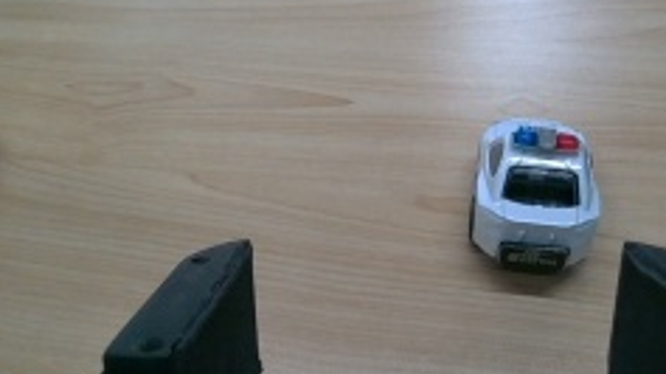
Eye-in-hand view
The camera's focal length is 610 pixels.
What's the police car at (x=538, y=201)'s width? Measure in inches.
1.5in
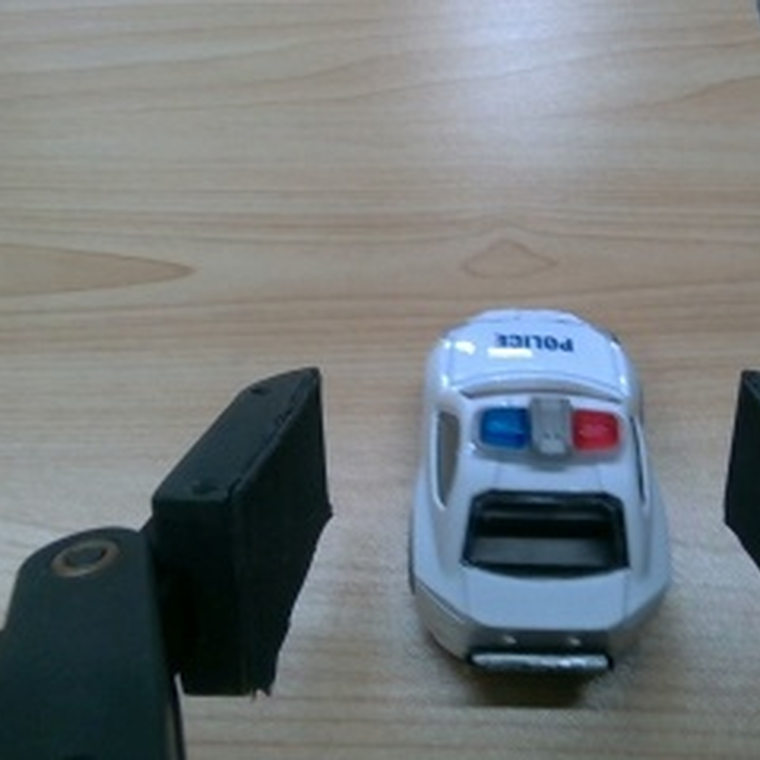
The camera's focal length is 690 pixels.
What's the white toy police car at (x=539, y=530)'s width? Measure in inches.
1.5in
